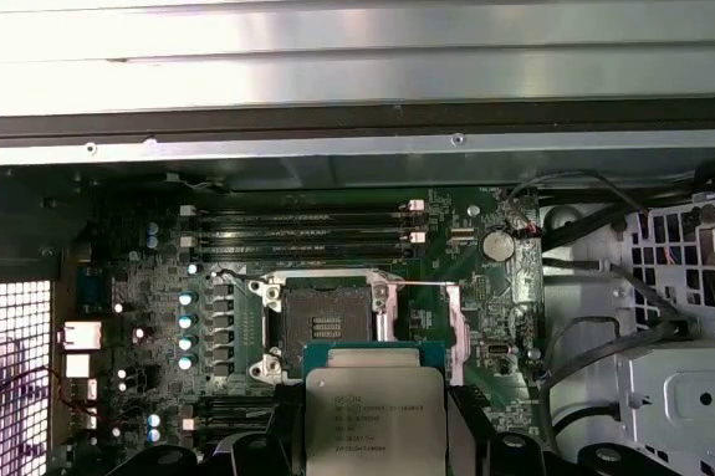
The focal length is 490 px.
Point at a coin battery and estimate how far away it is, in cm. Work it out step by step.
Position in the image: (499, 242)
Endpoints: (480, 245), (515, 245)
Span in pixels = 515 − 480 = 35 px
Real span ≈ 2.3 cm
Depth = focal length × real span / span in pixels = 490 × 2.3 / 35 = 32.2 cm
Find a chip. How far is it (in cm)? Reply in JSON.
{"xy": [374, 430], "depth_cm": 14.9}
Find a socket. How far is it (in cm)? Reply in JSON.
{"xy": [327, 315], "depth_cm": 32.1}
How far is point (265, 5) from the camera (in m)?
0.371
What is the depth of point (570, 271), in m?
0.338
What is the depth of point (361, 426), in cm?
14.9
